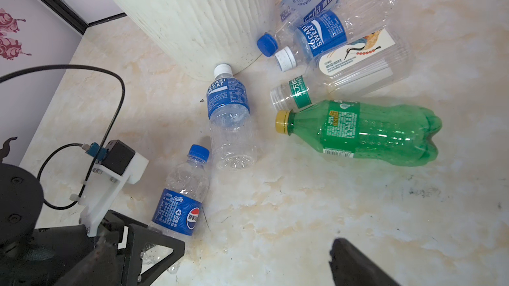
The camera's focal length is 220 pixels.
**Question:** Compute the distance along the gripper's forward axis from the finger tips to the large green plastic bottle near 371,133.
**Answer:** 13.8 centimeters

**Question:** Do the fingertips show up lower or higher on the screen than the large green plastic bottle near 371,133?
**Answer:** Lower

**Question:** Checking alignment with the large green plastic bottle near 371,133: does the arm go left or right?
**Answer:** Right

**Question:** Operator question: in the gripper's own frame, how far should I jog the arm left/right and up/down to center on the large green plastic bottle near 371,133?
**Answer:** Right: 15.6 centimeters / down: 2.2 centimeters

